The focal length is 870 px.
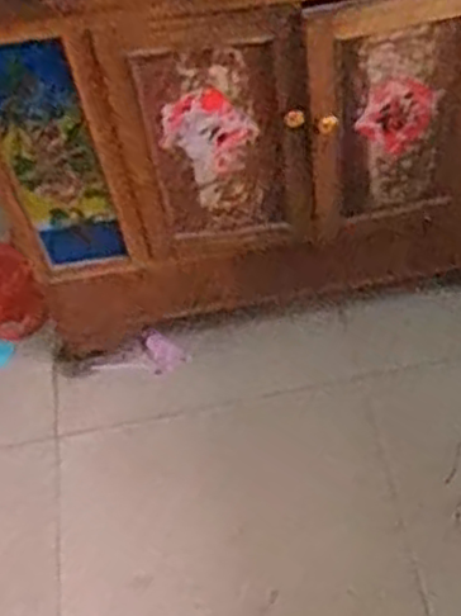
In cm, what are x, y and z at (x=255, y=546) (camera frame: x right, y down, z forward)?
(4.6, 43.4, 157.5)

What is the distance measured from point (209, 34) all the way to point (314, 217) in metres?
0.436

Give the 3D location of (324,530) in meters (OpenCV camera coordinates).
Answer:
(0.174, 0.410, 1.581)

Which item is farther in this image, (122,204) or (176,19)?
(122,204)

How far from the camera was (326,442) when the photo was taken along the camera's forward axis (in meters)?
1.762

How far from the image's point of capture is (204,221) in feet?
5.309

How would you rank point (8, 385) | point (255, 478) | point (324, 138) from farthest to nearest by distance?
point (8, 385)
point (255, 478)
point (324, 138)

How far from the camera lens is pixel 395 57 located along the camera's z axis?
134.0cm

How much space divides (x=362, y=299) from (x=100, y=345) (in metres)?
0.559

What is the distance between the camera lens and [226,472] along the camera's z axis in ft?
5.790

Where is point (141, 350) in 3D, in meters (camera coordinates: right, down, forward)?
(-0.184, 0.090, 1.871)

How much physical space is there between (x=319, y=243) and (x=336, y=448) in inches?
16.35

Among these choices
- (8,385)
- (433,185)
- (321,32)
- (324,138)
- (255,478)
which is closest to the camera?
(321,32)

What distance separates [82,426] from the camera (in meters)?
1.907

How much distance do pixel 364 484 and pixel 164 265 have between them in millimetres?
571

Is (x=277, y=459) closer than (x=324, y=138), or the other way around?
(x=324, y=138)

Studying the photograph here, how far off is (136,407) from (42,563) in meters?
0.434

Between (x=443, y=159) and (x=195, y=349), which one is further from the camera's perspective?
(x=195, y=349)

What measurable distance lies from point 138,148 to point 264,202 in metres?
0.249

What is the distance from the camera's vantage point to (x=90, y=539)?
162.5 centimetres

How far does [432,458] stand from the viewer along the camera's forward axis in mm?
1604

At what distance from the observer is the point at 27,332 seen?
6.217 feet

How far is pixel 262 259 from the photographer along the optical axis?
5.634 feet
